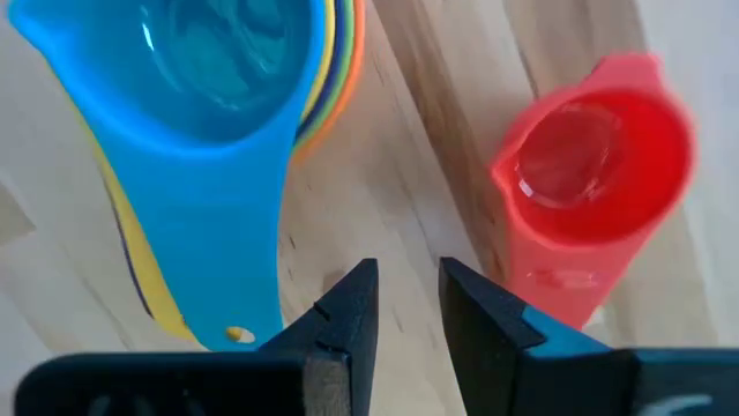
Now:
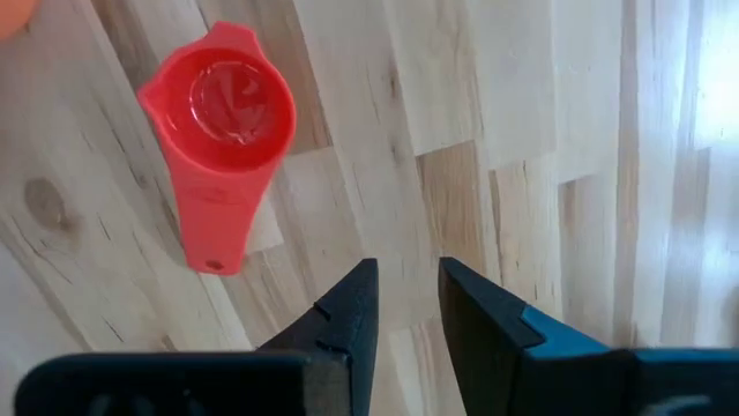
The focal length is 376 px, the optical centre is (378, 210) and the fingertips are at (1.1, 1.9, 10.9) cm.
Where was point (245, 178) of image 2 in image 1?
[606, 250]
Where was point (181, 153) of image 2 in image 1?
[527, 227]
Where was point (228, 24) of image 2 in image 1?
[624, 58]
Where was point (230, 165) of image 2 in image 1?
[578, 238]
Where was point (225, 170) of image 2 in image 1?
[573, 244]
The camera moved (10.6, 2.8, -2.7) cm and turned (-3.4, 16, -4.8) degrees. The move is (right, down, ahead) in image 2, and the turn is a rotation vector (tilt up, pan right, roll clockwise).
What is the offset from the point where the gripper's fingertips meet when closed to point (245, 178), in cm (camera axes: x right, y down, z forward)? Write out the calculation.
Match in image 1: (606, 250)
Lens distortion: small
With the camera's turn undone = (606, 250) rotated by (3.4, -16, 4.8) degrees = (477, 237)
Shift in x = 477 − 245 = 232 px
Pixels from centre = 477 − 378 = 99 px
Depth = (focal length × move right − pixels from centre × move ahead) ÷ shift = (376 × 10.6 − 99 × (-2.7)) ÷ 232 = (3985.6 − (-267.3)) ÷ 232 = 4252.9 ÷ 232 = 18.3 cm
Right of the camera = (x − centre x) × depth ÷ focal length = (245 − 378) × 18.3 ÷ 376 = -6.5 cm
Down from the camera = (y − centre y) × depth ÷ focal length = (178 − 210) × 18.3 ÷ 376 = -1.6 cm
Offset = (right, down, depth) − fingertips = (-6.5, -1.6, 18.3) − (1.1, 1.9, 10.9) = (-7.6, -3.5, 7.4) cm
If I closed now, would that point be between the fingertips? no
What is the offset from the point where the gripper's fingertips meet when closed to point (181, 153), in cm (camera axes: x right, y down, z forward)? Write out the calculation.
Match in image 1: (527, 227)
Lens distortion: small
With the camera's turn undone = (527, 227) rotated by (3.4, -16, 4.8) degrees = (414, 212)
Shift in x = 414 − 181 = 233 px
Pixels from centre = 414 − 378 = 36 px
Depth = (focal length × move right − pixels from centre × move ahead) ÷ shift = (376 × 10.6 − 36 × (-2.7)) ÷ 233 = (3985.6 − (-97.2)) ÷ 233 = 4082.8 ÷ 233 = 17.5 cm
Right of the camera = (x − centre x) × depth ÷ focal length = (181 − 378) × 17.5 ÷ 376 = -9.2 cm
Down from the camera = (y − centre y) × depth ÷ focal length = (153 − 210) × 17.5 ÷ 376 = -2.7 cm
Offset = (right, down, depth) − fingertips = (-9.2, -2.7, 17.5) − (1.1, 1.9, 10.9) = (-10.3, -4.6, 6.6) cm
If I closed now, would that point be between the fingertips? no
